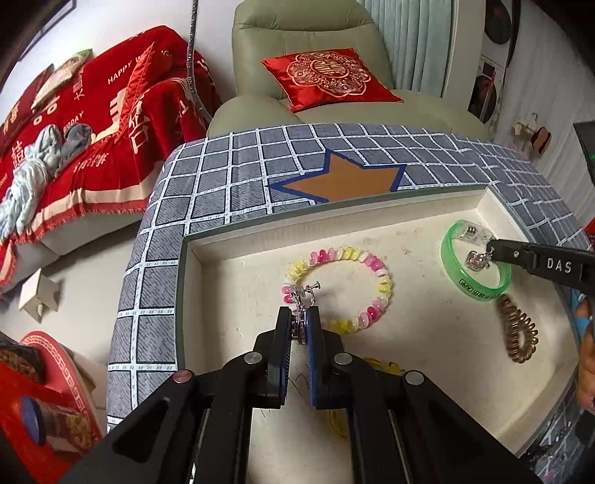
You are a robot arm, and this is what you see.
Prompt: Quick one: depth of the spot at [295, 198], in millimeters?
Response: 209 mm

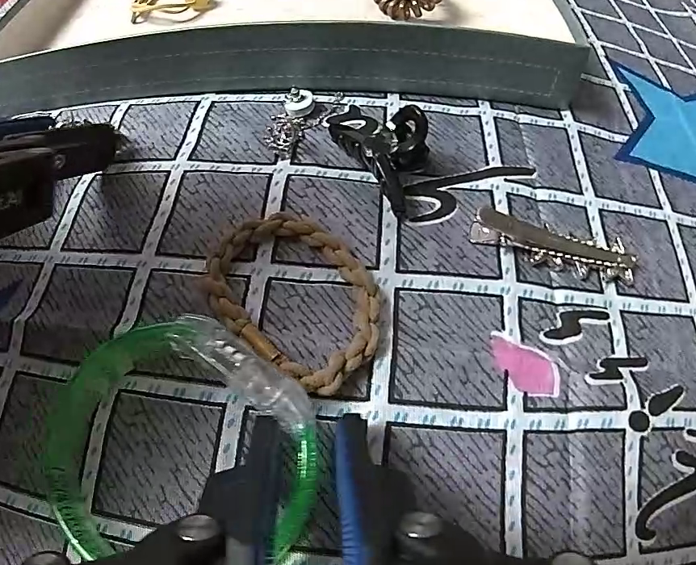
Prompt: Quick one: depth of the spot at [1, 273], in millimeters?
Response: 152 mm

